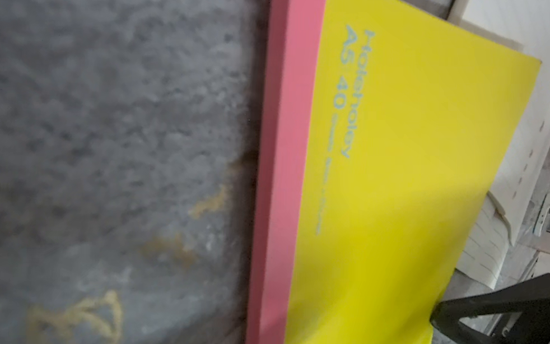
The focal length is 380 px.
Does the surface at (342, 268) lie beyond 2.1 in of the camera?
yes
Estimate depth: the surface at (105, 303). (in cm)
Estimated at 6 cm.
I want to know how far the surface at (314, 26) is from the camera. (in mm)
It's 77 mm away.
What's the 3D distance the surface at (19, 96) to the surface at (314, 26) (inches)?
Approximately 2 in.
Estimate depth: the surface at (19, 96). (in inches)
Approximately 2 in.
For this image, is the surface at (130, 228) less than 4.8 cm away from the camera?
no
